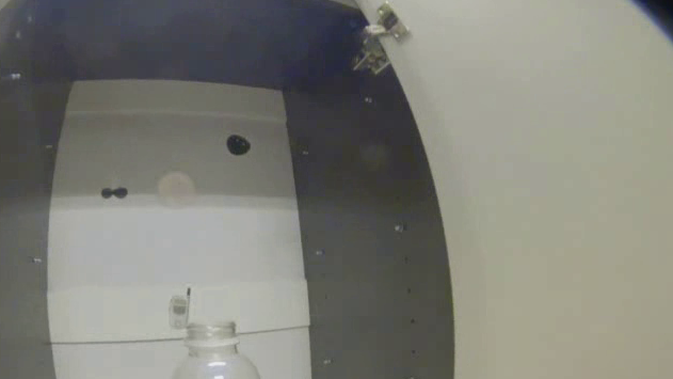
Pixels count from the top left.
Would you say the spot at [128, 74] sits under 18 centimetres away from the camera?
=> No
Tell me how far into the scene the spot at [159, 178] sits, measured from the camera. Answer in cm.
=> 43.5
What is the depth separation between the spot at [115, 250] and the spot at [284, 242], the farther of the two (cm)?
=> 13.9
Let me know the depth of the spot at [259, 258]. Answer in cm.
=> 47.0
